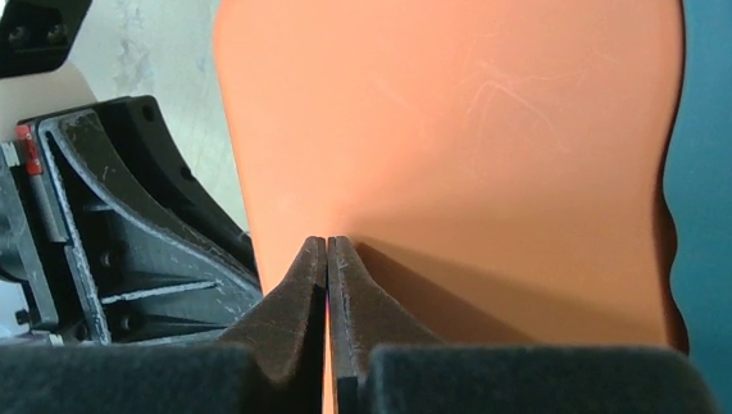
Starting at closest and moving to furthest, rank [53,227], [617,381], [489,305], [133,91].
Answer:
[617,381]
[489,305]
[53,227]
[133,91]

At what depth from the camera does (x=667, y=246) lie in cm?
9.6

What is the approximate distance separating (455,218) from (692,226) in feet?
0.146

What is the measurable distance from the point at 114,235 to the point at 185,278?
3.5 cm

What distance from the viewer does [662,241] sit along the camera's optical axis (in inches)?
3.78

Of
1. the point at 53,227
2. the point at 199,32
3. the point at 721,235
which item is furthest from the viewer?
the point at 199,32

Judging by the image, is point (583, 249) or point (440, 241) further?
point (440, 241)

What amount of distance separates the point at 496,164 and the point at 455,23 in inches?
1.15

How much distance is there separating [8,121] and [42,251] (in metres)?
0.054

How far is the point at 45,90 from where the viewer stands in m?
0.225

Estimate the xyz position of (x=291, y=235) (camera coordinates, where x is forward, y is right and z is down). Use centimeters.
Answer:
(16.0, -2.2, 0.8)

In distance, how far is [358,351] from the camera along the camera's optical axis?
0.247 ft

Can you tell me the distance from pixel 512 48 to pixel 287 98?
0.216 ft

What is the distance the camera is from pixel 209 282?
0.733 feet

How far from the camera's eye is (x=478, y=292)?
0.121 meters

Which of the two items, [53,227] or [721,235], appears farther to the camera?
[53,227]

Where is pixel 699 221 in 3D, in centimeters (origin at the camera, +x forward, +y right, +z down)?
(9.0, 5.3, 0.2)

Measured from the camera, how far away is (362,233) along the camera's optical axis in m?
0.141

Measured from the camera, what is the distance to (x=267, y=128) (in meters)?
0.158

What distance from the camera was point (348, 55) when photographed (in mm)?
131

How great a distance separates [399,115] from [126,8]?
52.0 centimetres

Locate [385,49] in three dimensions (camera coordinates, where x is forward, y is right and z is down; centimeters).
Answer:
(12.3, 0.4, -3.5)
